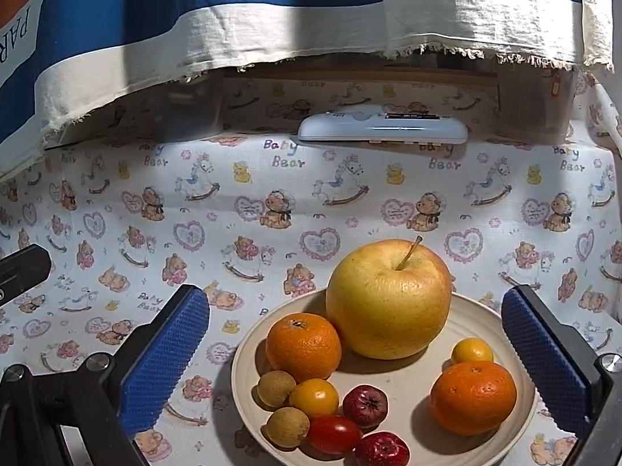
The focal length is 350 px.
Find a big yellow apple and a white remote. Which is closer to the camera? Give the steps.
Big yellow apple: pixel (388, 300), depth ≈ 20.8 cm
White remote: pixel (383, 128), depth ≈ 27.9 cm
Depths: 20.8 < 27.9
Answer: big yellow apple
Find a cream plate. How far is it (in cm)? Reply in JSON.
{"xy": [471, 457], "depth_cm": 14.0}
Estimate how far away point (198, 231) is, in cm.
31.7
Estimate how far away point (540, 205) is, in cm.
29.5
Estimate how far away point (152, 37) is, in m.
0.245
